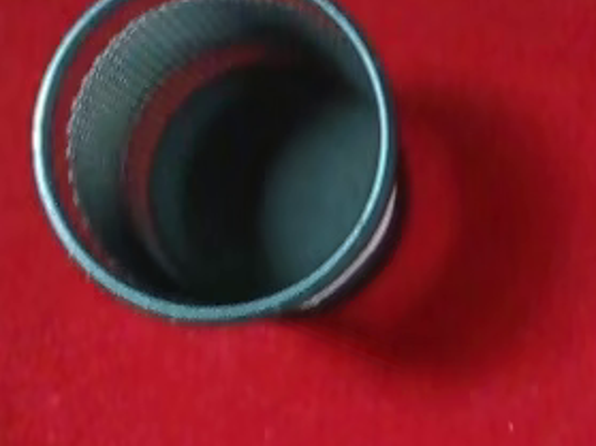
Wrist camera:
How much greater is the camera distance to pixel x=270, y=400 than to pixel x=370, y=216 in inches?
4
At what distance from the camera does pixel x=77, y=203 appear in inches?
13
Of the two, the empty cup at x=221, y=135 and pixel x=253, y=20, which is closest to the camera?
pixel x=253, y=20
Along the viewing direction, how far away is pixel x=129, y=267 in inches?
13
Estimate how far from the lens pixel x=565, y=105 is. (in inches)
16
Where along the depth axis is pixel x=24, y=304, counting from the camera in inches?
16
